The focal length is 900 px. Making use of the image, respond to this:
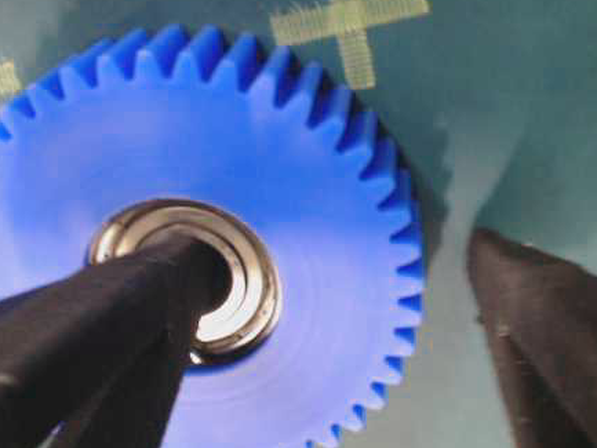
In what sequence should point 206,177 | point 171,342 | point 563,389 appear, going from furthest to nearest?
1. point 206,177
2. point 171,342
3. point 563,389

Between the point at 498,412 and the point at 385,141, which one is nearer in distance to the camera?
the point at 498,412

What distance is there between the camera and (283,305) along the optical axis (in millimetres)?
156

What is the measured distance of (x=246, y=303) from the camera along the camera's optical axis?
0.526 feet

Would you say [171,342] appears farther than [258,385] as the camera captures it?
No

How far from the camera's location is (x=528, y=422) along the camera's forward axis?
0.403 feet

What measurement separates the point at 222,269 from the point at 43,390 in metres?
0.067

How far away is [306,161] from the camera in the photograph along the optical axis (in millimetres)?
144

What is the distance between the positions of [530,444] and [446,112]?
0.062 m

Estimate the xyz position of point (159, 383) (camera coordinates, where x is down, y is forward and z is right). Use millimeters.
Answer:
(23, 130, -20)

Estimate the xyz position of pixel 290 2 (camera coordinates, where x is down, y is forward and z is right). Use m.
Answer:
(-0.038, 0.153, -0.001)

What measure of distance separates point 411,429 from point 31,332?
0.105 m

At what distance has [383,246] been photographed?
0.149 meters

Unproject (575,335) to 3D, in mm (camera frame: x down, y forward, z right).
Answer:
(13, 99, 31)

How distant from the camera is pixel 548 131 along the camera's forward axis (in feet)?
0.516

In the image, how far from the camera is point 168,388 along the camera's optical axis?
0.132 m

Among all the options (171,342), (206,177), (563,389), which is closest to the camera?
(563,389)

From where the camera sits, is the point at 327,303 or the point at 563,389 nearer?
the point at 563,389

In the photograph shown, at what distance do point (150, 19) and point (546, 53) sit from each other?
0.068 metres

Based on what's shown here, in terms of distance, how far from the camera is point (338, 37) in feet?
0.506

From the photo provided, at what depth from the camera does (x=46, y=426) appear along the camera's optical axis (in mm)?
82

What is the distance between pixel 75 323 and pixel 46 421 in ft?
0.077

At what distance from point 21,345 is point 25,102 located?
0.063 meters
